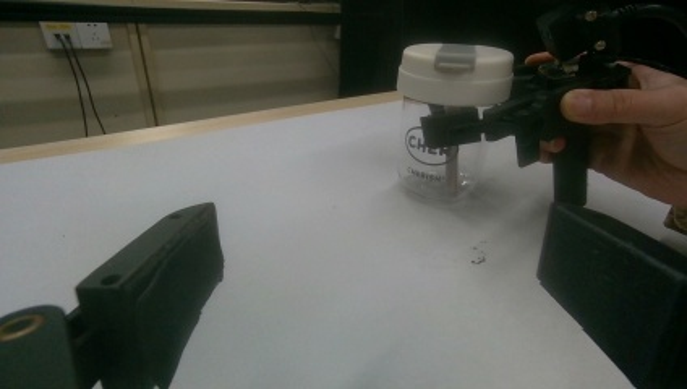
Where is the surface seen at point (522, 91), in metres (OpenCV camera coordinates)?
(0.133, -0.077, 0.261)

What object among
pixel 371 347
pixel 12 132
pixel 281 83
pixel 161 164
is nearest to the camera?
pixel 371 347

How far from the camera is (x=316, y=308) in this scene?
19.6 centimetres

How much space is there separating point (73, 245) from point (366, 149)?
0.270 metres

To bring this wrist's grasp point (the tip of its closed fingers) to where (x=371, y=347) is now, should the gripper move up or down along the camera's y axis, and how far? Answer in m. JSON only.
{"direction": "down", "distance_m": 0.070}

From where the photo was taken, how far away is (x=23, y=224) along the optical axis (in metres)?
0.237

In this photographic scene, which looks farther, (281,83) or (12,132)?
(281,83)

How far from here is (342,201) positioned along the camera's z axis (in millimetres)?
293

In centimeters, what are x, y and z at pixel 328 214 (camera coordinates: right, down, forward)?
(-1.2, 1.5, 27.4)

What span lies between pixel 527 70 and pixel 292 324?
0.259 m

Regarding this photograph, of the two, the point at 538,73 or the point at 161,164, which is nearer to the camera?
the point at 538,73

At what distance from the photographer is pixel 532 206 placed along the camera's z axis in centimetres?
30.9

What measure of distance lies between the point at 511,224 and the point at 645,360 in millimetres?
230

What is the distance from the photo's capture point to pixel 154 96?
1.321 m

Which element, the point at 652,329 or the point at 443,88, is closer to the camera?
the point at 652,329

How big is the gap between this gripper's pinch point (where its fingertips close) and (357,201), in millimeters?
181

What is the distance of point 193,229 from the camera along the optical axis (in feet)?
0.258

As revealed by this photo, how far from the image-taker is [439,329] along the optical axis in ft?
0.622

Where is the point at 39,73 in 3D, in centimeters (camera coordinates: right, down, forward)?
(-93.7, -37.3, 107.6)

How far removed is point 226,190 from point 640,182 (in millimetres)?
311

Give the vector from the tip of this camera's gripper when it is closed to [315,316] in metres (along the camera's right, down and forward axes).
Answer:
(-0.025, 0.059, 0.077)

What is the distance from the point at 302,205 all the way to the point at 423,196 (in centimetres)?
10.0

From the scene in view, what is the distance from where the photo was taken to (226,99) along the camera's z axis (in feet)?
4.978

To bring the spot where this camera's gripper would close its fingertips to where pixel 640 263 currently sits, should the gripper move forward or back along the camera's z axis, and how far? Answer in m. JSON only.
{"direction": "back", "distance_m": 0.047}

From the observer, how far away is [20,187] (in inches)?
10.81

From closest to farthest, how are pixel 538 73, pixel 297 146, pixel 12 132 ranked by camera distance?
pixel 538 73
pixel 297 146
pixel 12 132

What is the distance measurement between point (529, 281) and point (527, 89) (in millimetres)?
141
